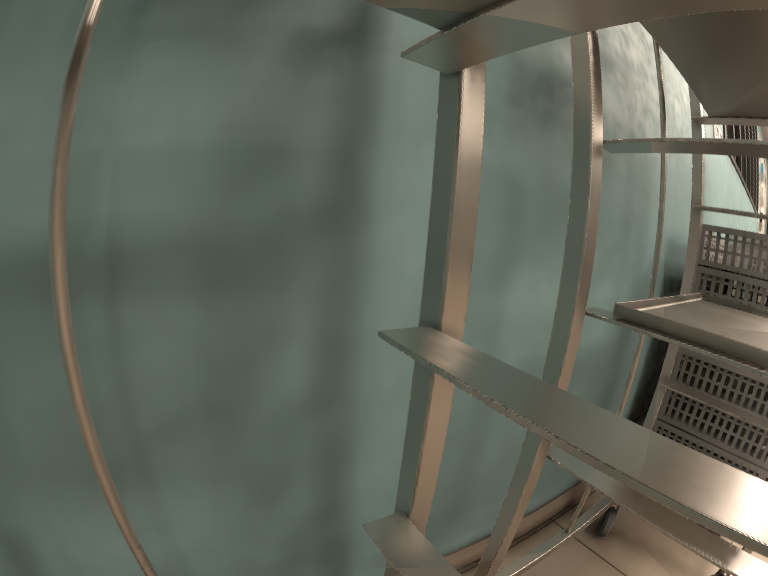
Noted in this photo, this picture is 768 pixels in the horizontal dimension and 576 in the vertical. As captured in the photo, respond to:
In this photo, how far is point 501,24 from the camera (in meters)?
0.128

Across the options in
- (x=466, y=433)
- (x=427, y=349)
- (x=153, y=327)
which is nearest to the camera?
(x=427, y=349)

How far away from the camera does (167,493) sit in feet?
0.954

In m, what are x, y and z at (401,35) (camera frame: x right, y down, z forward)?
(0.018, -0.260, 0.304)

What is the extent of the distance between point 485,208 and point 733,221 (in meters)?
1.871

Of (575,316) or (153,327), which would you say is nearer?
(153,327)

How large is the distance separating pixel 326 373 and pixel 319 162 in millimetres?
203

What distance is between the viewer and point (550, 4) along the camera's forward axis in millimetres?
103

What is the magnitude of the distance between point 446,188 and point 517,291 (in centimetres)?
27.9

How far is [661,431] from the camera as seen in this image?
0.658 meters

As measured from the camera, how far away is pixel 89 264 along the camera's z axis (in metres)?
0.227

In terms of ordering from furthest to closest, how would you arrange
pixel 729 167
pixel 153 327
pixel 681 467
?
pixel 729 167 > pixel 153 327 > pixel 681 467

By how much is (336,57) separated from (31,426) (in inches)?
18.66

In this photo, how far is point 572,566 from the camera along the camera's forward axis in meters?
0.528

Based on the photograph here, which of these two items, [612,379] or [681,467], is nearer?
[681,467]

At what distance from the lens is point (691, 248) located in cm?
49.6

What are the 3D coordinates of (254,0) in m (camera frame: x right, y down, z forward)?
(-0.118, -0.261, 0.235)

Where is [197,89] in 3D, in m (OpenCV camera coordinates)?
(-0.156, -0.166, 0.238)

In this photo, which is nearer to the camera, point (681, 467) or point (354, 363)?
point (681, 467)

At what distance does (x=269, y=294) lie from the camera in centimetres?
30.6

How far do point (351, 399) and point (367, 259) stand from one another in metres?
0.150

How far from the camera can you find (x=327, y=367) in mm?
347

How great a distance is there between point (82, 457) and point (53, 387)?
8.2 cm
